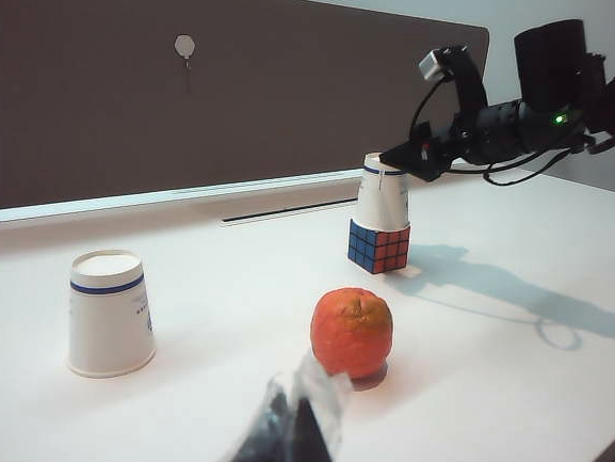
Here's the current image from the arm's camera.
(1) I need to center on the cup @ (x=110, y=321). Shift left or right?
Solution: left
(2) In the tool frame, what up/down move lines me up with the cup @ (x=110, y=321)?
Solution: down by 17.3 cm
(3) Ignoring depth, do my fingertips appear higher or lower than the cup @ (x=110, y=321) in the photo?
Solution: lower
